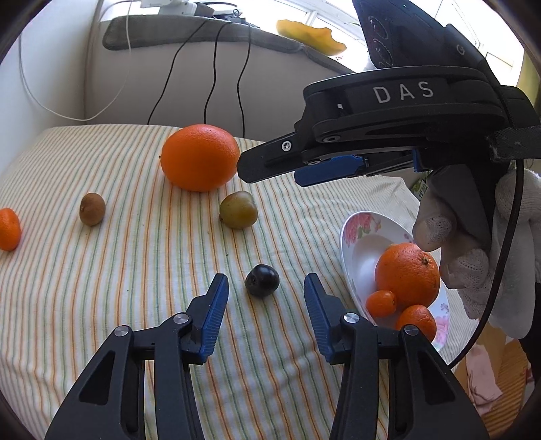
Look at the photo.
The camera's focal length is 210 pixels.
Taking depth into account, the surface at (x=255, y=179) and the surface at (x=140, y=154) are 180 millimetres apart.
Taking depth into account, the surface at (x=330, y=189) and the surface at (x=259, y=67) are 293 millimetres apart.
From the lens, the surface at (x=423, y=205) is about 90 millimetres away.
The range from the camera to the surface at (x=167, y=276) is 130 millimetres.
Measured from the camera, the surface at (x=150, y=133) is 233 millimetres away.
In this photo, of the surface at (x=140, y=154) and the surface at (x=330, y=189), the one closer to the camera is the surface at (x=140, y=154).
Given the surface at (x=259, y=67) and the surface at (x=255, y=179), the farther one from the lens is the surface at (x=259, y=67).
